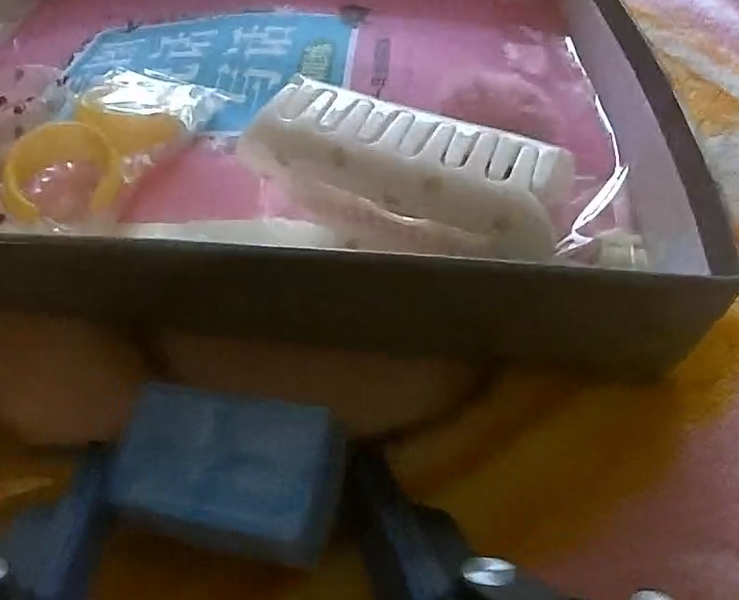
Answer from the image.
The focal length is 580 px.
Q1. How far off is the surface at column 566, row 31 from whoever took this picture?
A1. Approximately 22.4 centimetres

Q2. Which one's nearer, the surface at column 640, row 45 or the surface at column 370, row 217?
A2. The surface at column 370, row 217

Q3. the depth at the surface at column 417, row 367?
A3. Approximately 13.7 centimetres

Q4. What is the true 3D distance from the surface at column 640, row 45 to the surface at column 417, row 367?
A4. Approximately 13.1 centimetres

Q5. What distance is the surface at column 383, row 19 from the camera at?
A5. Approximately 22.6 centimetres

